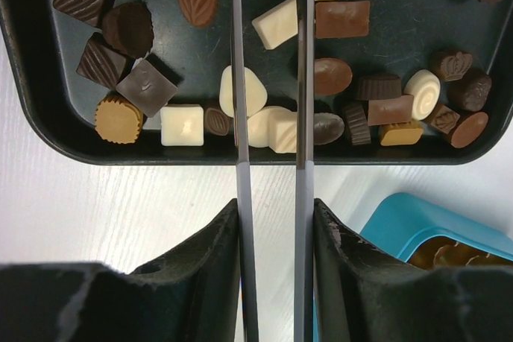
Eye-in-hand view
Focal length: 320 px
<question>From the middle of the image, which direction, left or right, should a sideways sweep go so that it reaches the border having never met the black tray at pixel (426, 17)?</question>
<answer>left</answer>
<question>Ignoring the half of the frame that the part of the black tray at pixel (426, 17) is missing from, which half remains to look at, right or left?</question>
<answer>right</answer>
